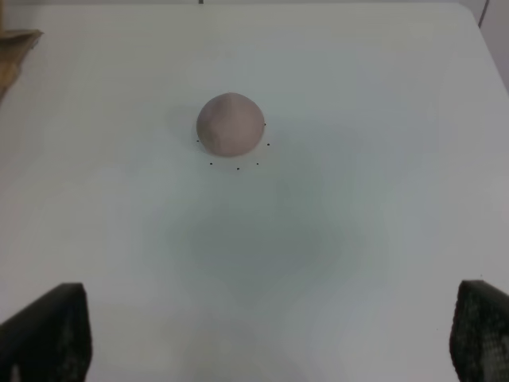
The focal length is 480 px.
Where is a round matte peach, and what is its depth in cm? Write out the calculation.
Pixel: (231, 124)
Edges: (198, 135), (262, 114)
Size in pixels = √((262 - 198)² + (135 - 114)²) = 67 px
Real size ≈ 7.1 cm
Distance from the camera = focal length · real size / size in pixels = 480 · 7.1 / 67 = 50.9 cm
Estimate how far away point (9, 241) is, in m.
0.433
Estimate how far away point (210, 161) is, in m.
0.501
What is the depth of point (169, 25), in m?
0.657
